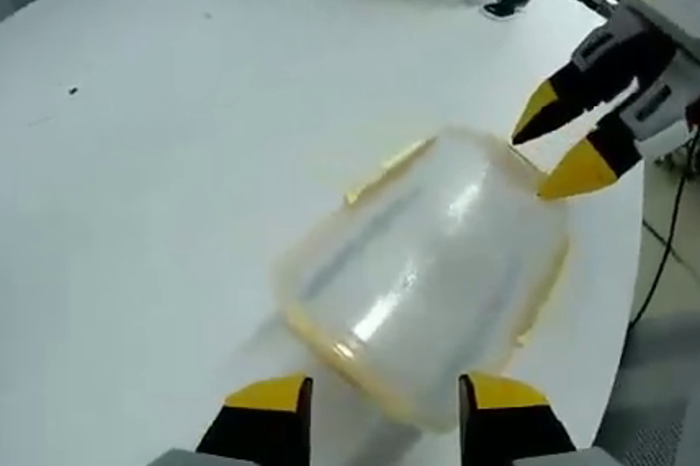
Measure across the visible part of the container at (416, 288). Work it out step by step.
Real size: about 16.8 cm
Opposite edges: (349, 194), (521, 343)
Apparent size = sqrt((521 - 349)^2 + (343 - 194)^2) = 228 px
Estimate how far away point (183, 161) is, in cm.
23.3
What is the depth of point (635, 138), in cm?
14.7
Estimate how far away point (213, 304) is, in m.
0.19
